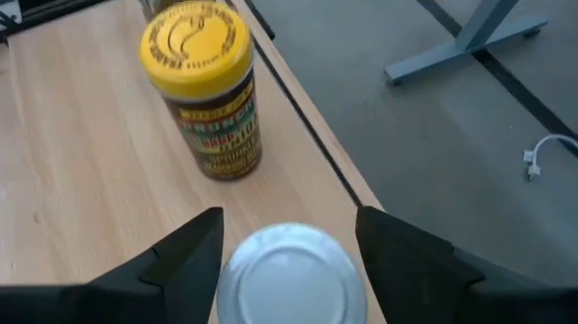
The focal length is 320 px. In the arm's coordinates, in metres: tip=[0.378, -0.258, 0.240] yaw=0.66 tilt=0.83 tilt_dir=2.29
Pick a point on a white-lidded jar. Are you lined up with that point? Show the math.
White-lidded jar: at (286, 284)
Spot straight below the gripper: (288, 272)
Offset right in the image ≈ -0.003 m
Offset up in the image ≈ -0.023 m
Image right, in the arm's axes = (cos(yaw), sin(yaw)) = (cos(0.66), sin(0.66)) = (0.790, 0.613)
Image up, in the arm's axes = (-sin(yaw), cos(yaw)) = (-0.613, 0.790)
Move = offset right × image right + offset up × image up = -0.003 × (0.790, 0.613) + (-0.023) × (-0.613, 0.790) = (0.012, -0.020) m
New position = tip + move = (0.378, -0.258) + (0.012, -0.020) = (0.390, -0.278) m
Distance to move = √(0.012² + (-0.020)²) = 0.023 m
Lined up (within 0.02 m)? 0.023 ≥ 0.02, so no
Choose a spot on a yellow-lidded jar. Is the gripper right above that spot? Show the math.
Yellow-lidded jar: at (205, 88)
Spot straight below the gripper: (288, 272)
Offset right in the image ≈ -0.034 m
Offset up in the image ≈ 0.058 m
Image right, in the arm's axes = (cos(yaw), sin(yaw)) = (cos(0.66), sin(0.66)) = (0.790, 0.613)
Image up, in the arm's axes = (-sin(yaw), cos(yaw)) = (-0.613, 0.790)
Move = offset right × image right + offset up × image up = -0.034 × (0.790, 0.613) + 0.058 × (-0.613, 0.790) = (-0.062, 0.025) m
New position = tip + move = (0.378, -0.258) + (-0.062, 0.025) = (0.316, -0.233) m
Distance to move = √((-0.062)² + 0.025²) = 0.067 m
Lined up (within 0.02 m)? 0.067 ≥ 0.02, so no
